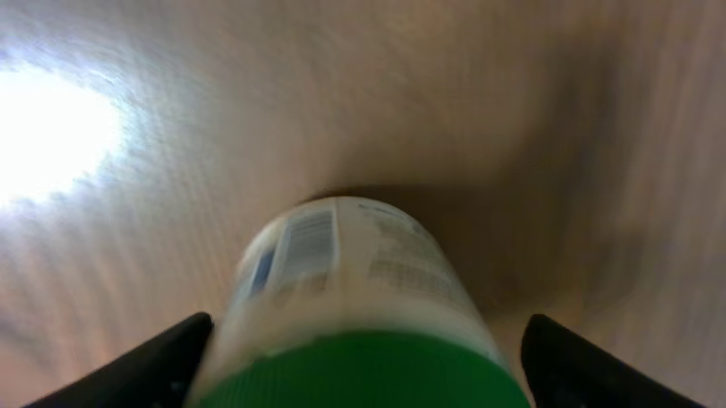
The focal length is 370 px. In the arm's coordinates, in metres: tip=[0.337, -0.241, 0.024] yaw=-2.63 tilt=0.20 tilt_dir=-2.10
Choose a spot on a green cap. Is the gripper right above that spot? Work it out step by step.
Green cap: pixel (363, 380)
Spot straight below the gripper: (346, 269)
Offset right in the image ≈ -0.006 m, ignoring height (the point only appears right of the landing spot because of the viewpoint)
Offset up in the image ≈ 0.020 m, ignoring height (the point only appears below the landing spot because of the viewpoint)
Image right, in the arm's axes = (cos(yaw), sin(yaw)) = (cos(-2.63), sin(-2.63)) = (-0.872, -0.490)
Image up, in the arm's axes = (-sin(yaw), cos(yaw)) = (0.490, -0.872)
Move = offset right × image right + offset up × image up = -0.006 × (-0.872, -0.490) + 0.020 × (0.490, -0.872) = (0.015, -0.015) m
Goal = tip + move = (0.337, -0.241) + (0.015, -0.015) = (0.352, -0.256) m
Length of the move = √(0.015² + (-0.015)²) = 0.021 m
Lined up (within 0.02 m)? 0.021 ≥ 0.02, so no
